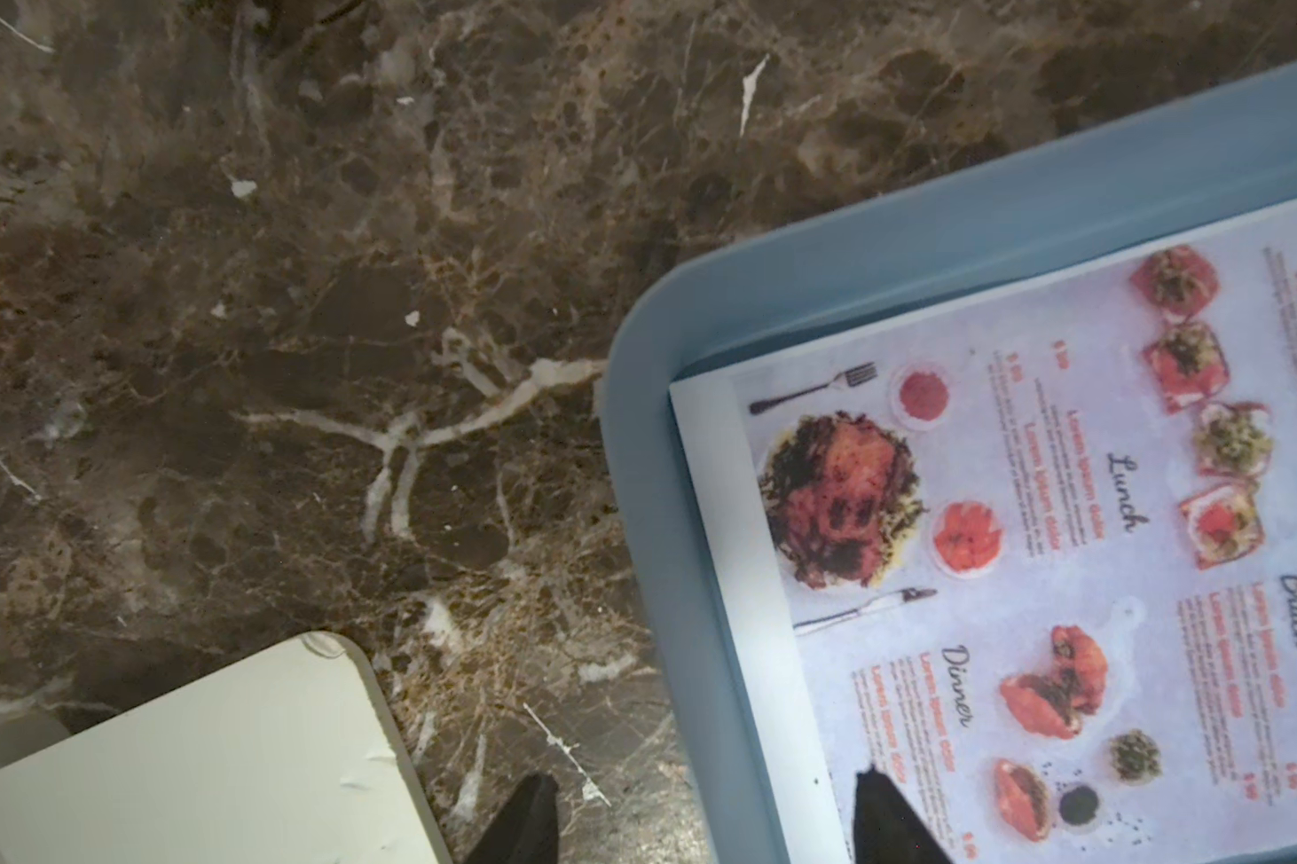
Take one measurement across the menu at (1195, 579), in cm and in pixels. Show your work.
True size: about 13.9 cm
Edges: (1114, 254), (1264, 851)
Size in pixels = sqrt((1264 - 1114)^2 + (851 - 254)^2) = 616 px
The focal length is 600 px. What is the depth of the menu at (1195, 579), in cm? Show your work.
Depth = focal length * true size / size in pixels = 600 * 13.9 / 616 = 13.5 cm
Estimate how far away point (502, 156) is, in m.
0.153
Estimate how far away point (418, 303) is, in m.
0.157
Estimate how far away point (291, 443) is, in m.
0.162
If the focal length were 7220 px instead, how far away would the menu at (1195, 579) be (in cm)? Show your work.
Depth = focal length * true size / size in pixels = 7220 * 13.9 / 616 = 162.9 cm
